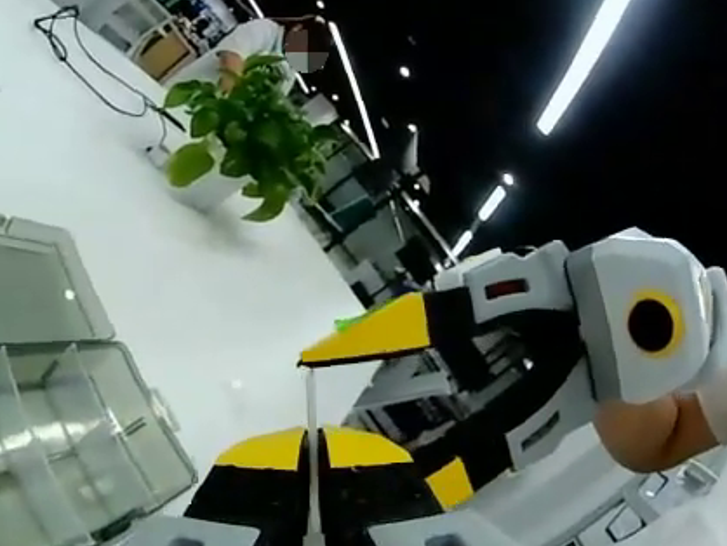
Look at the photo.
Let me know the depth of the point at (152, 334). 32.0 centimeters
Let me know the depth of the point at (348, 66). 469.2 centimeters
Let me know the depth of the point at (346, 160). 526.1 centimeters
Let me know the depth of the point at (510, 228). 469.1 centimeters
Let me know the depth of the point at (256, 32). 128.0 centimeters
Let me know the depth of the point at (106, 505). 15.5 centimeters
